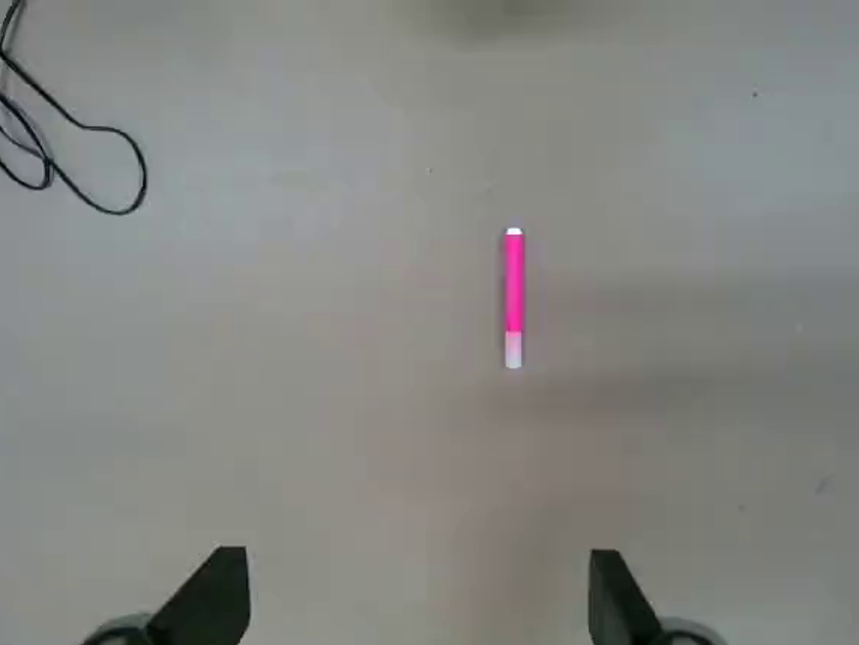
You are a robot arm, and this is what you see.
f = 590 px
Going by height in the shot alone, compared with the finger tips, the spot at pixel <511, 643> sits lower.
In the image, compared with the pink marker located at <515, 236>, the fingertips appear lower.
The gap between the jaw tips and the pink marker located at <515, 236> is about 43 cm.
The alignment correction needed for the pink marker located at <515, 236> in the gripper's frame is 6 cm right and 12 cm up.
